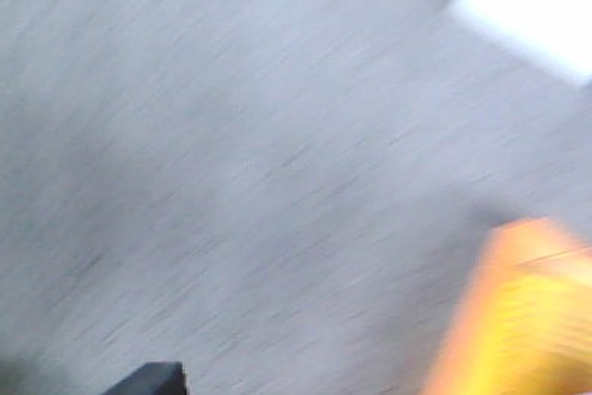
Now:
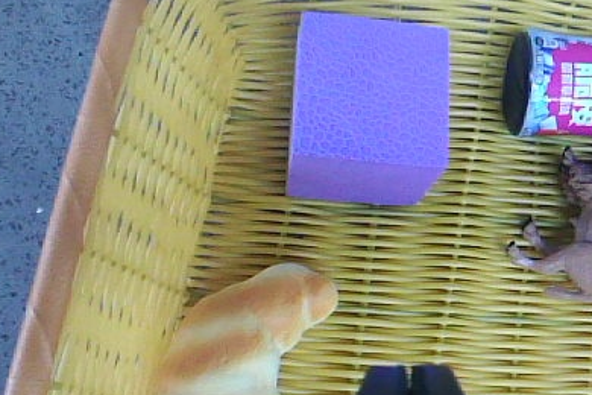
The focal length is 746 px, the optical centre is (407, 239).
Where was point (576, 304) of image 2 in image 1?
out of view
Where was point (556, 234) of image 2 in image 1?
out of view
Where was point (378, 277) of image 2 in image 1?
out of view
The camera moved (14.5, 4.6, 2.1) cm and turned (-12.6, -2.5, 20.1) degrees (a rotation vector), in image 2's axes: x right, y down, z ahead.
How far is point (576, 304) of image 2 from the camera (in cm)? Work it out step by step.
Match in image 1: out of view, so can't triangulate
Depth by eye ≈ 33.7 cm
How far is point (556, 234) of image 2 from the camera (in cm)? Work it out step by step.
Match in image 1: out of view, so can't triangulate
Depth by eye ≈ 34.4 cm
